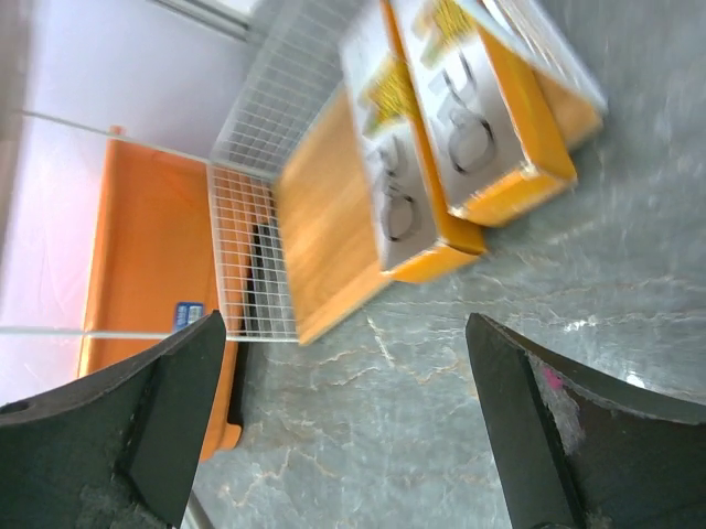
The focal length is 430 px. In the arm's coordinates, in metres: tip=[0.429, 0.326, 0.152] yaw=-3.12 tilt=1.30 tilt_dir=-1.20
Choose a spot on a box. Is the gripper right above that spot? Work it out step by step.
Box: pixel (423, 241)
Where the gripper would land: (539, 344)
Error right in the image ≈ -0.028 m
Error up in the image ≈ 0.053 m
Image right, in the arm's axes = (cos(yaw), sin(yaw)) = (cos(-3.12), sin(-3.12)) = (-1.000, -0.022)
Image up, in the arm's axes = (-sin(yaw), cos(yaw)) = (0.022, -1.000)
Move = error right × image right + error up × image up = -0.028 × (-1.000, -0.022) + 0.053 × (0.022, -1.000) = (0.029, -0.052) m
New position = tip + move = (0.429, 0.326) + (0.029, -0.052) = (0.458, 0.274) m
Length of the move = √(0.029² + (-0.052)²) = 0.060 m
Lined up (within 0.02 m)? 0.060 ≥ 0.02, so no
